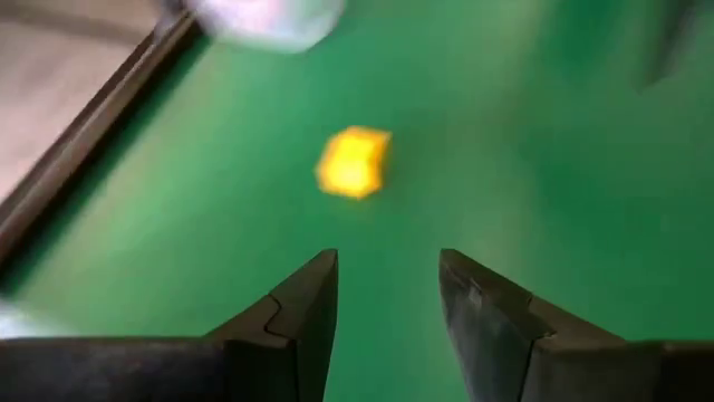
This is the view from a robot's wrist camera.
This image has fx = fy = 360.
1. distance from camera to the surface at (647, 95)?
Roughly 257 mm.
2. What's the spatial distance between the surface at (104, 214) and the surface at (113, 91)?
Roughly 118 mm.
3. Point to the block. If it isn't there, say "null".
(354, 162)
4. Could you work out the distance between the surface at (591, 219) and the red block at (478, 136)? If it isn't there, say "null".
null
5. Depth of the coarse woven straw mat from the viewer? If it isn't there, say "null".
null
